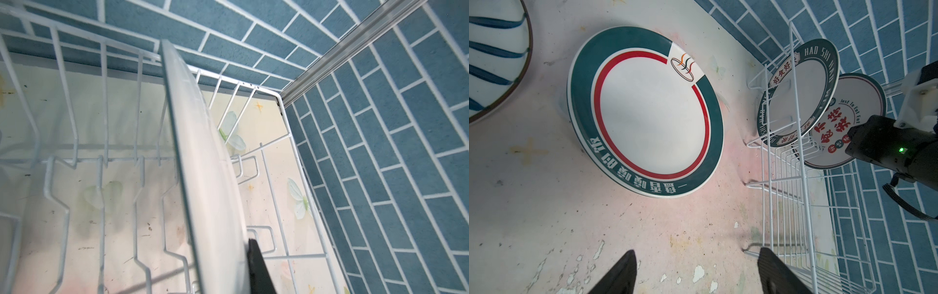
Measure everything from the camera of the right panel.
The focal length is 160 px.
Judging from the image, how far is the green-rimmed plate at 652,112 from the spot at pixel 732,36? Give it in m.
0.317 m
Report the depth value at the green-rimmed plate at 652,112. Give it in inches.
8.7 in
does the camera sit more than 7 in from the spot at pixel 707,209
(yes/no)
yes
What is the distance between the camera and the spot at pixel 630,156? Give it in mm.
188 mm
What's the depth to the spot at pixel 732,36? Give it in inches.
15.6 in
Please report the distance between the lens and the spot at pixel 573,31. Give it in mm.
185 mm
